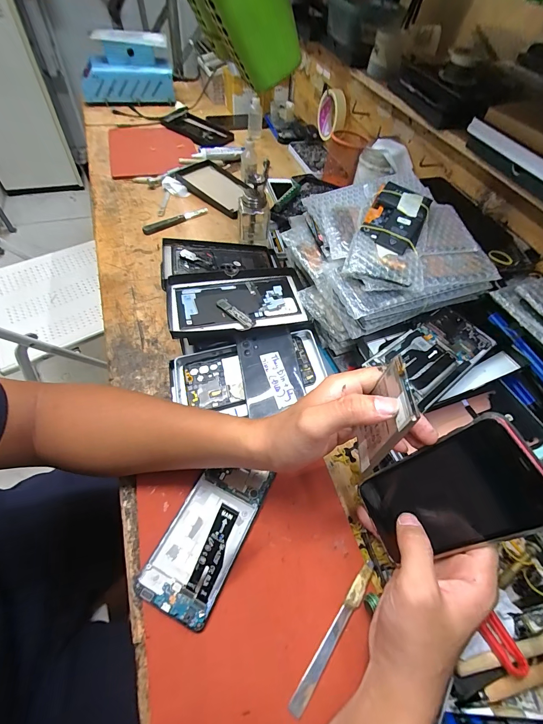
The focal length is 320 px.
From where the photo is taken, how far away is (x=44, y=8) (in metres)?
1.213

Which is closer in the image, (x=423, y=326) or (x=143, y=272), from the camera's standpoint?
(x=423, y=326)

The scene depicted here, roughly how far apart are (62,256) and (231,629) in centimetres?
99.5

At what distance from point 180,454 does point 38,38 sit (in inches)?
84.76

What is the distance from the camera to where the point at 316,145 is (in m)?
0.796

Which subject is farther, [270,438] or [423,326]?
[423,326]

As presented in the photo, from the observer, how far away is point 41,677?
35.0cm

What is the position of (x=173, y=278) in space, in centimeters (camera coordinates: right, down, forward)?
(-13.4, -11.5, 43.5)

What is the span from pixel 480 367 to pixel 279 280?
0.923 ft

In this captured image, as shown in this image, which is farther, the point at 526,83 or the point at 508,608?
the point at 526,83

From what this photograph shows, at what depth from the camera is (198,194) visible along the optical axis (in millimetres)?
652

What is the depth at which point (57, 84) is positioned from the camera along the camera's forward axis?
159.8 cm

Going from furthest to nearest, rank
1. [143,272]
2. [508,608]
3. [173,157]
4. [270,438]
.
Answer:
[173,157] > [143,272] > [508,608] > [270,438]

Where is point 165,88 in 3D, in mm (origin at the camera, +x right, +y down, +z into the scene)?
(-278, -717, 830)

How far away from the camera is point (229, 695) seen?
0.247 meters

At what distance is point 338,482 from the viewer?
1.177 ft

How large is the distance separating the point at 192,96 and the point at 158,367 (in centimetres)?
93.3

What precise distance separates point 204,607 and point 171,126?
3.304ft

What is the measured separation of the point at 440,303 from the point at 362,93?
1.793ft

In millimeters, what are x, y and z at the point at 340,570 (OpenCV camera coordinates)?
(66, 200, 303)

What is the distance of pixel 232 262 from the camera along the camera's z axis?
1.692ft

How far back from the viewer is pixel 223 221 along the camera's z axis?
2.021ft

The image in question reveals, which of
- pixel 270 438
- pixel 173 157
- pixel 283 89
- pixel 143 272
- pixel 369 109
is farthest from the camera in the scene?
pixel 283 89
